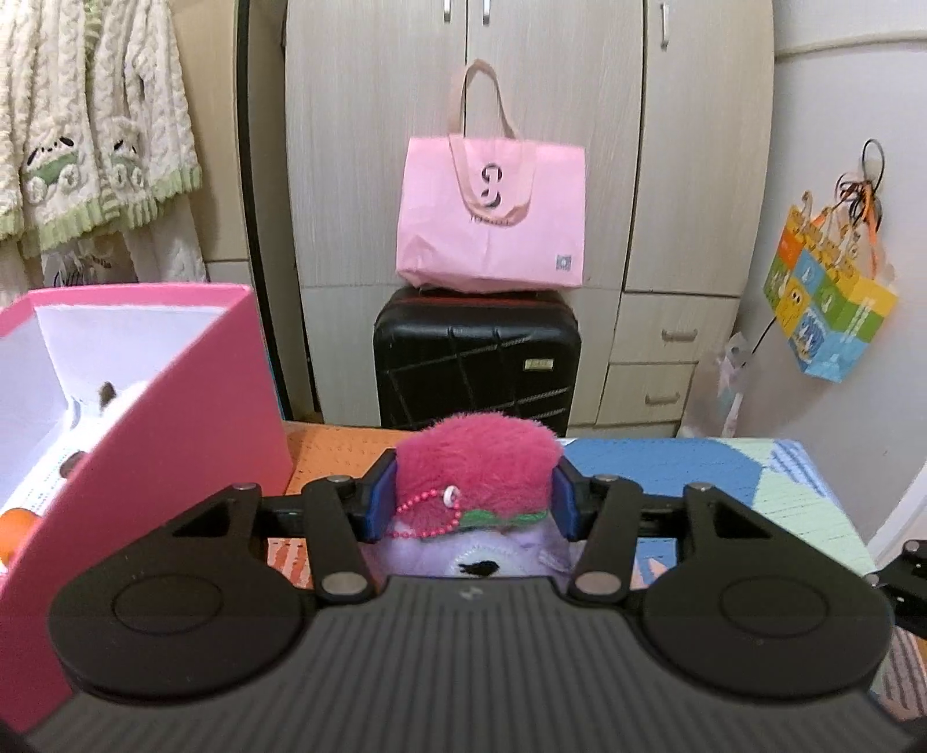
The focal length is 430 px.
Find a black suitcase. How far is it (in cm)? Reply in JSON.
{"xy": [449, 354], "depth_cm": 68.9}
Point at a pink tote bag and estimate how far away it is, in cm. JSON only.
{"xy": [491, 212], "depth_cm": 68.0}
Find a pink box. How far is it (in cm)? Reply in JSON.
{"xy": [204, 427], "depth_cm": 13.2}
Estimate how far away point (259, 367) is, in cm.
17.7
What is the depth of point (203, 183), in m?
0.824
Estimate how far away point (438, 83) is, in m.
0.665
